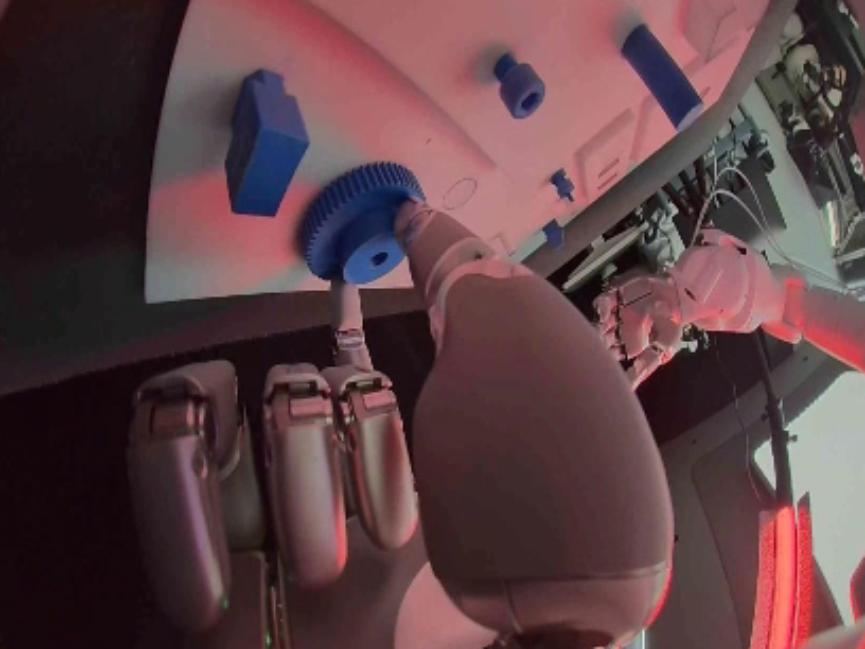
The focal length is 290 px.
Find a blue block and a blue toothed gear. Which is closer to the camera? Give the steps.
Blue block: at (270, 145), depth: about 5.2 cm
Blue toothed gear: at (346, 232), depth: about 11.7 cm
Comparison: 5.2 < 11.7
Closer to the camera: blue block
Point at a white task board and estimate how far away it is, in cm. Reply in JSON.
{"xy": [414, 39], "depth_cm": 5.8}
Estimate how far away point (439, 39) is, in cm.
6.1
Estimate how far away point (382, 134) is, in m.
0.096
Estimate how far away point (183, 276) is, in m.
0.096
